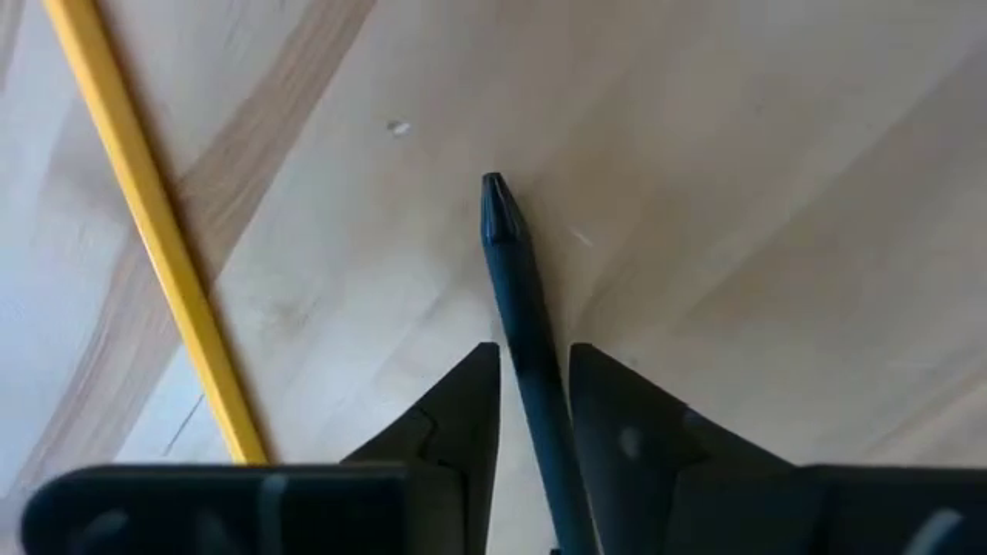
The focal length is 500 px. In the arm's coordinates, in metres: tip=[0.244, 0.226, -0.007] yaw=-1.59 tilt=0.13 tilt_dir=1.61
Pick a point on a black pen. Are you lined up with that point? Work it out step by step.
Black pen: at (517, 293)
Spot straight below the gripper: (543, 369)
Gap right in the picture ≈ -0.005 m
Gap up in the picture ≈ 0.019 m
Picture right, in the arm's axes = (cos(yaw), sin(yaw)) = (cos(-1.59), sin(-1.59)) = (-0.019, -1.000)
Picture up, in the arm's axes = (-sin(yaw), cos(yaw)) = (1.000, -0.019)
Move = gap right * picture right + gap up * picture up = -0.005 * (-0.019, -1.000) + 0.019 * (1.000, -0.019) = (0.019, 0.005) m
New position = tip + move = (0.244, 0.226) + (0.019, 0.005) = (0.263, 0.231) m
Length of the move = sqrt(0.019^2 + 0.005^2) = 0.01965 m
Lined up (within 0.02 m)? 0.01965 < 0.02, so yes
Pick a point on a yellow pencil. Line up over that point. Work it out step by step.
Yellow pencil: at (156, 232)
Spot straight below the gripper: (543, 369)
Gap right in the picture ≈ -0.086 m
Gap up in the picture ≈ 0.028 m
Picture right, in the arm's axes = (cos(yaw), sin(yaw)) = (cos(-1.59), sin(-1.59)) = (-0.019, -1.000)
Picture up, in the arm's axes = (-sin(yaw), cos(yaw)) = (1.000, -0.019)
Move = gap right * picture right + gap up * picture up = -0.086 * (-0.019, -1.000) + 0.028 * (1.000, -0.019) = (0.030, 0.085) m
New position = tip + move = (0.244, 0.226) + (0.030, 0.085) = (0.274, 0.311) m
Length of the move = sqrt(0.030^2 + 0.085^2) = 0.090 m
Lined up before the move (within 0.02 m)? 0.090 >= 0.02, so no
